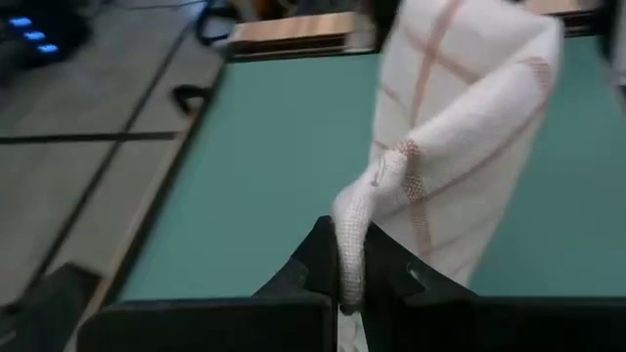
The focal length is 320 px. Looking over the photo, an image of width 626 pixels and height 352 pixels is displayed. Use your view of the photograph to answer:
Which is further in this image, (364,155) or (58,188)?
(58,188)

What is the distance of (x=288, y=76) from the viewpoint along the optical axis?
676mm

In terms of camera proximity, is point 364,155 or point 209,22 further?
point 209,22

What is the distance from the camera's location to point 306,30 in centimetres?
74.4

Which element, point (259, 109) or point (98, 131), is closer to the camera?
point (259, 109)

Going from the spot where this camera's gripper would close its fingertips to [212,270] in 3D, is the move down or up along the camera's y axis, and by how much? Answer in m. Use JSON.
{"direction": "down", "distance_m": 0.111}

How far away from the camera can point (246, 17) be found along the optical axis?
2.18 m

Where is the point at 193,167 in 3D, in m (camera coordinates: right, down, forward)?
(-0.223, -0.022, 0.575)

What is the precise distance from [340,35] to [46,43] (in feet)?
10.00

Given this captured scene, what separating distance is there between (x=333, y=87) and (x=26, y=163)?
7.786ft

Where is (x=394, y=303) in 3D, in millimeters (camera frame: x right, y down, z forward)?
(15, 24, 60)

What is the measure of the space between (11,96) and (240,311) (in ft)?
11.87

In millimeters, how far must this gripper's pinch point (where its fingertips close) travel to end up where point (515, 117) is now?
75

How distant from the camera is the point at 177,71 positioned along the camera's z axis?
227.8 cm

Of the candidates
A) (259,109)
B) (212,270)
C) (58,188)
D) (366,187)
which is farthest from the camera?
(58,188)

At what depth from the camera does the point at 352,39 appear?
69.0 centimetres

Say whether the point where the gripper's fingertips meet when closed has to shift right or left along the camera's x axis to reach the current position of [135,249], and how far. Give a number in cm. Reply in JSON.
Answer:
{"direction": "left", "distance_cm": 28.8}

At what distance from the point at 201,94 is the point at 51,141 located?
211.6cm

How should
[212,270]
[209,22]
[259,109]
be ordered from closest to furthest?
[212,270]
[259,109]
[209,22]

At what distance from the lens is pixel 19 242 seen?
1.66 metres

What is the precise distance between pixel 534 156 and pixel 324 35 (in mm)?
495

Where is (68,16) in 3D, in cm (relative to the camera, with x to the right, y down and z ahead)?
(-210.9, -139.7, 267.6)

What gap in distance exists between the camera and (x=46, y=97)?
2.46m

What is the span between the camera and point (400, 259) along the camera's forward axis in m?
0.07

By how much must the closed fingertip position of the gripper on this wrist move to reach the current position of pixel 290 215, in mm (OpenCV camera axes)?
(-47, 35, 368)

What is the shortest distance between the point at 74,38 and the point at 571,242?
3618mm

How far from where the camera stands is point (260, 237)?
467 mm
